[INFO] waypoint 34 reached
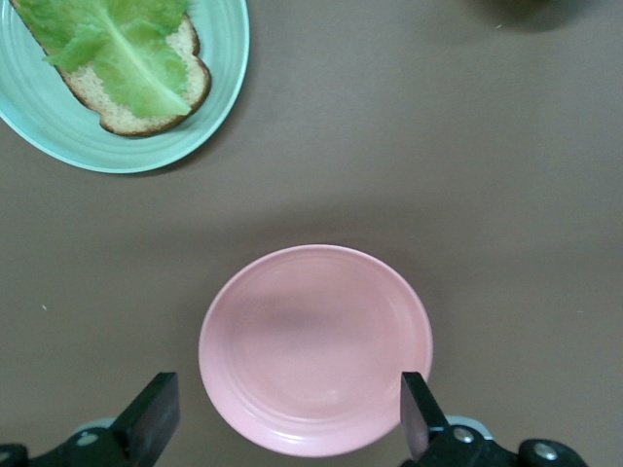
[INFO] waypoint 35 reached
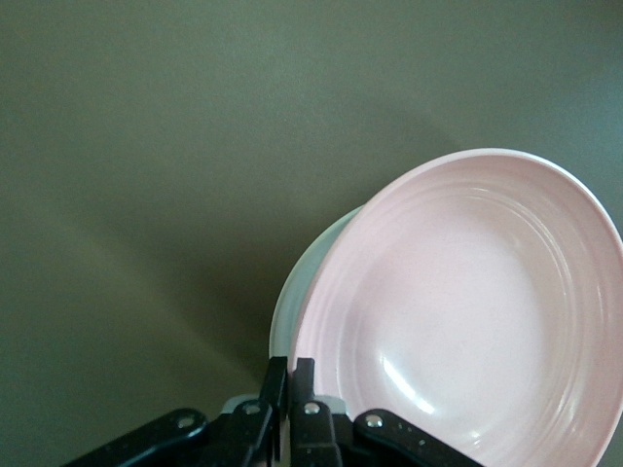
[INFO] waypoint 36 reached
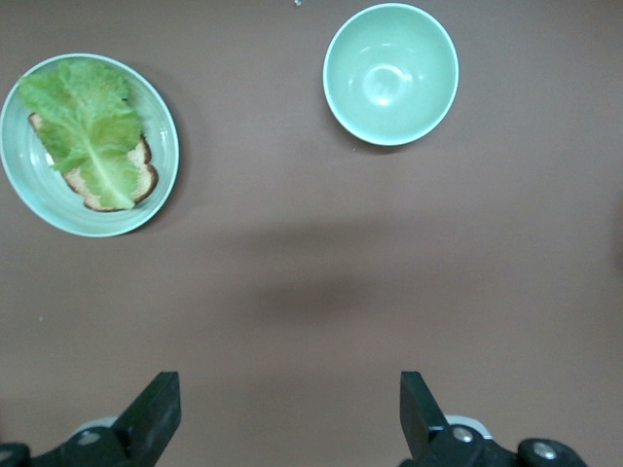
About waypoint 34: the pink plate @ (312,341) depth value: 34.4 cm.
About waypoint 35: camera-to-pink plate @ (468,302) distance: 18.6 cm.
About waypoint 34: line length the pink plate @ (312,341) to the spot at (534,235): 22.1 cm.
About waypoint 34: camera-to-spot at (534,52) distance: 30.3 cm.
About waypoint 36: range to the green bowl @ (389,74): 41.2 cm.
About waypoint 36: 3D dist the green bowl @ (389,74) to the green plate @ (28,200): 43.1 cm.
